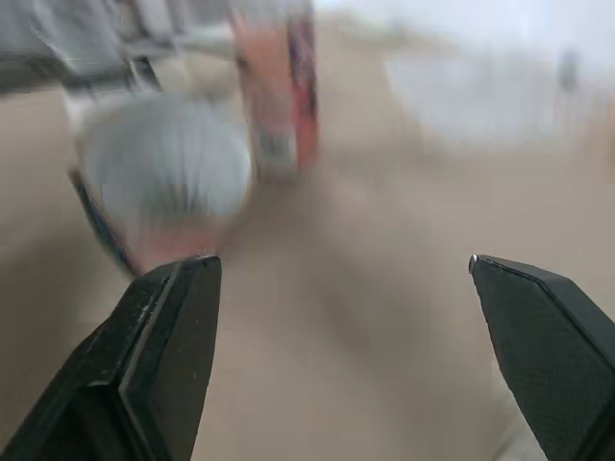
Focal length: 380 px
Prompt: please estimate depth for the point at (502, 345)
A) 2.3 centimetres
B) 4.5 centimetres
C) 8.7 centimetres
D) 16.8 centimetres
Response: C) 8.7 centimetres

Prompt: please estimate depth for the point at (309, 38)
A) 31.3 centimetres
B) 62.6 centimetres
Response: A) 31.3 centimetres

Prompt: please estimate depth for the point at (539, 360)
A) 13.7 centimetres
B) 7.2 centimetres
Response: B) 7.2 centimetres

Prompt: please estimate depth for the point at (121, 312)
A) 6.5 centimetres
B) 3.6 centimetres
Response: A) 6.5 centimetres

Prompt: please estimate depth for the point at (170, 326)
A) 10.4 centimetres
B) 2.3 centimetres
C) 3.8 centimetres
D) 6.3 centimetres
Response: D) 6.3 centimetres

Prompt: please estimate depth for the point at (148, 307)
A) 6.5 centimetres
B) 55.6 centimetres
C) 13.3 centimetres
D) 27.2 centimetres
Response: A) 6.5 centimetres

